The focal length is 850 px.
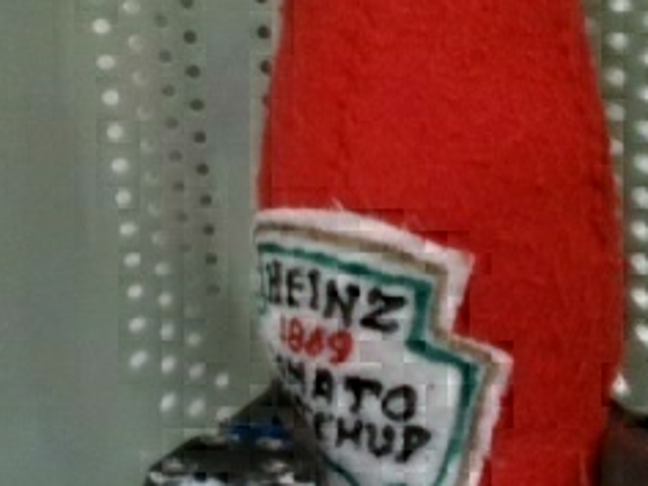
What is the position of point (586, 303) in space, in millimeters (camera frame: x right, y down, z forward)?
(44, 10, 147)

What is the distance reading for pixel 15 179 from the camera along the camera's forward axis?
0.18m

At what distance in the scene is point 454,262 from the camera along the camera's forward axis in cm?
13.8

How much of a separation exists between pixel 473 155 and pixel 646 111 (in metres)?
0.06

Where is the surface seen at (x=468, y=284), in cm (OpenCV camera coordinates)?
(2.3, 0.7, 13.9)

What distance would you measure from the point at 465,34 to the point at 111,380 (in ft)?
0.35

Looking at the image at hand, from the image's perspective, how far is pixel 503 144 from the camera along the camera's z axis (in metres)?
0.14

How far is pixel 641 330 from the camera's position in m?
0.19

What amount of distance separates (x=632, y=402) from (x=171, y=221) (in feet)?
0.35

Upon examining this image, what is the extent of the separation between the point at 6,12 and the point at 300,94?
0.247 ft

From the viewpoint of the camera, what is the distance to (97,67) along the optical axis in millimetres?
177

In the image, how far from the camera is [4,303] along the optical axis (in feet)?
0.60

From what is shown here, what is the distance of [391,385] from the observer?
0.14 metres

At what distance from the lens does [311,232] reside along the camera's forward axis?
139mm

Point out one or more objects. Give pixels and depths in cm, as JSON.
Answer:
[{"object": "ketchup", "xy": [448, 149], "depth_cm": 13.7}, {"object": "strainer", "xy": [91, 221], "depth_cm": 18.1}]
